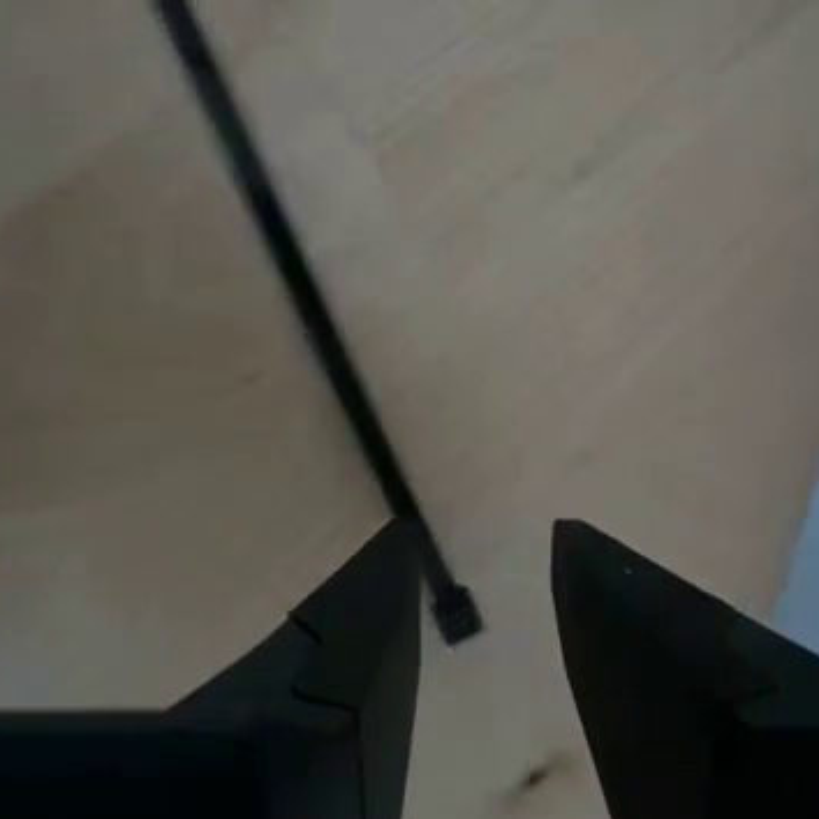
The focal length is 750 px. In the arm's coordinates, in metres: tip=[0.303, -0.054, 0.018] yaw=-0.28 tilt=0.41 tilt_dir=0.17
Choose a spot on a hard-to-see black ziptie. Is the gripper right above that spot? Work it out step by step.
Hard-to-see black ziptie: pixel (456, 616)
Where the gripper would land: (435, 512)
Error right in the image ~ 0.004 m
Error up in the image ~ -0.020 m
Image right, in the arm's axes = (cos(yaw), sin(yaw)) = (cos(-0.28), sin(-0.28)) = (0.961, -0.276)
Image up, in the arm's axes = (-sin(yaw), cos(yaw)) = (0.276, 0.961)
Move = error right * image right + error up * image up = 0.004 * (0.961, -0.276) + (-0.020) * (0.276, 0.961) = (-0.002, -0.020) m
New position = tip + move = (0.303, -0.054) + (-0.002, -0.020) = (0.301, -0.074) m
Length of the move = sqrt((-0.002)**2 + (-0.020)**2) = 0.02010 m
Lined up (within 0.02 m)? 0.02010 >= 0.02, so no
